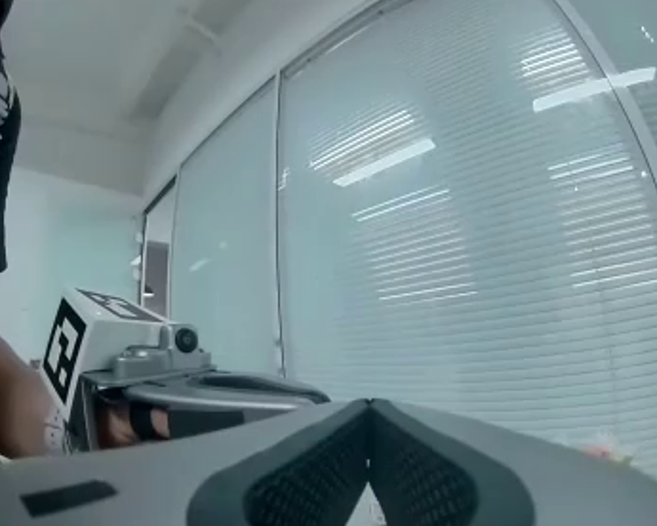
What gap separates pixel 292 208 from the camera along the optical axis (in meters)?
1.04

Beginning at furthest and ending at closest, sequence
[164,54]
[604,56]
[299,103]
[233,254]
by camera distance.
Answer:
[164,54] → [233,254] → [299,103] → [604,56]

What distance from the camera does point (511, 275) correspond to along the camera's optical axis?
0.56m

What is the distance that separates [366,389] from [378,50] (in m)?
1.14

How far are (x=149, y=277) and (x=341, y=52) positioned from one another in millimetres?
2382

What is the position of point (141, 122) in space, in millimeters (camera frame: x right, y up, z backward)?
(-2132, 1545, -2819)

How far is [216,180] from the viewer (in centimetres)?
148.7

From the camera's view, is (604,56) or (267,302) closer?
(604,56)

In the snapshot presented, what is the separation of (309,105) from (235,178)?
0.51 meters

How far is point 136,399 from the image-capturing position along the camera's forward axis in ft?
0.44

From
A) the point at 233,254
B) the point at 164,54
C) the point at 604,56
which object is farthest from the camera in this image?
the point at 164,54

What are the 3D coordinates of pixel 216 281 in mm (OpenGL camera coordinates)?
(-533, -86, -1340)

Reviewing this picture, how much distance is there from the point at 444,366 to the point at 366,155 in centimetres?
64.6

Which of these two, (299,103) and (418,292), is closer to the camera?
(418,292)

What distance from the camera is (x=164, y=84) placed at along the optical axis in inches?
94.88

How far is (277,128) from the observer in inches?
46.29

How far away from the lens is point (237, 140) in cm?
140.6

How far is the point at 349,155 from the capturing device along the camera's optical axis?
89.8cm

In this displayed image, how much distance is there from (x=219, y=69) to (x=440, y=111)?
1.83 metres

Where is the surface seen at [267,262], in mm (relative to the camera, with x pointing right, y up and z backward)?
(-229, 3, -1078)

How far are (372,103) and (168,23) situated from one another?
218.3cm

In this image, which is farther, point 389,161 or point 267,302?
point 267,302

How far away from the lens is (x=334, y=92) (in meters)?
1.00
